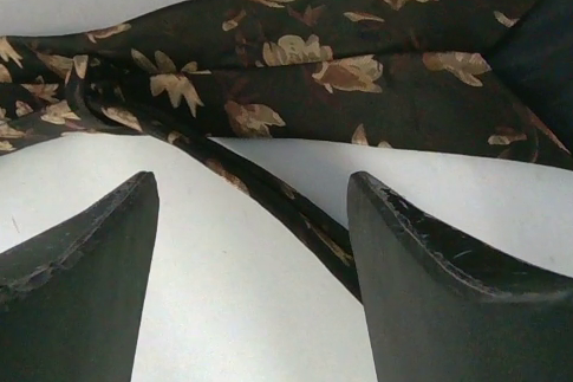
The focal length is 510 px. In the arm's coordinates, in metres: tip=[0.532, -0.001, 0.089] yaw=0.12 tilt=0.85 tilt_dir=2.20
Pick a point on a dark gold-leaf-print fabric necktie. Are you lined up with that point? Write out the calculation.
Dark gold-leaf-print fabric necktie: at (521, 49)
Spot straight below the gripper: (340, 136)
Error right in the image: about 0.066 m
Error up in the image: about 0.036 m
Image right, in the arm's axes = (cos(yaw), sin(yaw)) = (cos(0.12), sin(0.12)) = (0.993, 0.120)
Image up, in the arm's axes = (-sin(yaw), cos(yaw)) = (-0.120, 0.993)
Move = error right * image right + error up * image up = 0.066 * (0.993, 0.120) + 0.036 * (-0.120, 0.993) = (0.061, 0.044) m
Target = tip + move = (0.532, -0.001) + (0.061, 0.044) = (0.593, 0.043) m
Distance to move = sqrt(0.061^2 + 0.044^2) = 0.075 m
Lined up (within 0.02 m)? 0.075 >= 0.02, so no
